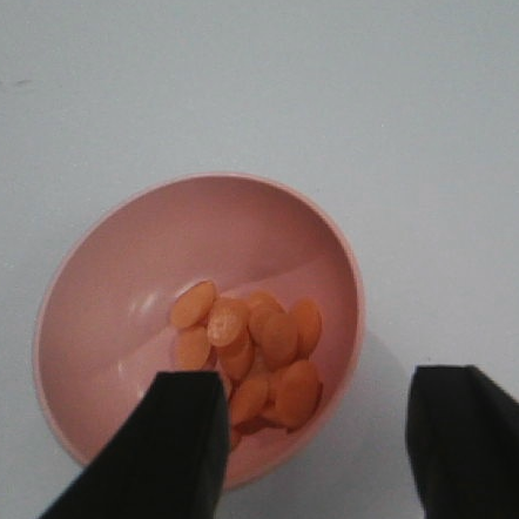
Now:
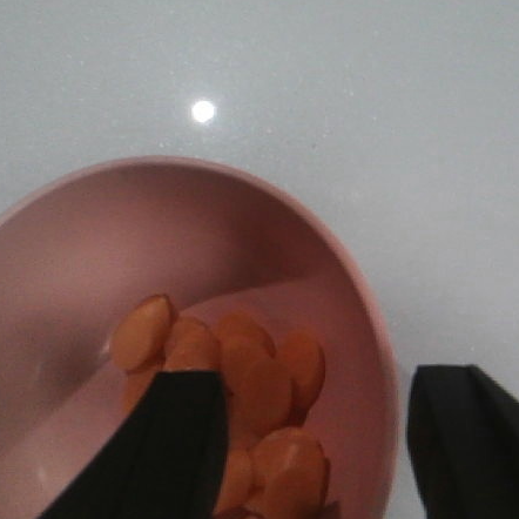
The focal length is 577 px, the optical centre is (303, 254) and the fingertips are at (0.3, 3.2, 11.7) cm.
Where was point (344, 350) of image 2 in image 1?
[337, 312]
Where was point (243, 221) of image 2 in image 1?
[270, 221]
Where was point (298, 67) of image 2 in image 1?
[311, 139]
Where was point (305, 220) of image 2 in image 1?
[318, 214]
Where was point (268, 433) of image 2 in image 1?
[280, 368]
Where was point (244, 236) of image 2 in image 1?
[270, 234]
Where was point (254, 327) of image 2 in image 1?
[273, 300]
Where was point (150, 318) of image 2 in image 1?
[200, 295]
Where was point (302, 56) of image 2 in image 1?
[314, 133]
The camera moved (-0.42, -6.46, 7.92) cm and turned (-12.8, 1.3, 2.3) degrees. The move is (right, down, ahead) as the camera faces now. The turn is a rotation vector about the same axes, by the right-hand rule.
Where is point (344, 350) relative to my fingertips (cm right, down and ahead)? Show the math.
Same point in image 1: (337, 312)
Lens distortion: small
Corrected for the turn = (337, 312) rotated by (12.8, -1.3, -2.3) degrees = (324, 181)
Shift in y = 181 − 350 = -169 px
Pixels from centre = 181 − 254 = -73 px
Depth = (focal length × move down − pixels from centre × move ahead) / shift = (577 × (-6.46) − (-73) × 7.92) / (-169) = (-3727.42 − (-578.16)) / (-169) = -3149.26 / (-169) = 18.6 cm
Right of the camera = (x − centre x) × depth / focal length = (344 − 303) × 18.6 / 577 = 1.3 cm
Down from the camera = (y − centre y) × depth / focal length = (350 − 254) × 18.6 / 577 = 3.1 cm
Offset = (right, down, depth) − fingertips = (1.3, 3.1, 18.6) − (0.3, 3.2, 11.7) = (1.0, -0.1, 6.9) cm
Between the fingers? no
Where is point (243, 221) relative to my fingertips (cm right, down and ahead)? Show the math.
Same point in image 1: (270, 221)
Lens distortion: small
Corrected for the turn = (270, 221) rotated by (12.8, -1.3, -2.3) degrees = (251, 89)
Shift in y = 89 − 221 = -132 px
Pixels from centre = 89 − 254 = -165 px
Depth = (focal length × move down − pixels from centre × move ahead) / shift = (577 × (-6.46) − (-165) × 7.92) / (-132) = (-3727.42 − (-1306.8)) / (-132) = -2420.62 / (-132) = 18.3 cm
Right of the camera = (x − centre x) × depth / focal length = (243 − 303) × 18.3 / 577 = -1.9 cm
Down from the camera = (y − centre y) × depth / focal length = (221 − 254) × 18.3 / 577 = -1.0 cm
Offset = (right, down, depth) − fingertips = (-1.9, -1.0, 18.3) − (0.3, 3.2, 11.7) = (-2.2, -4.2, 6.6) cm
Between the fingers? no
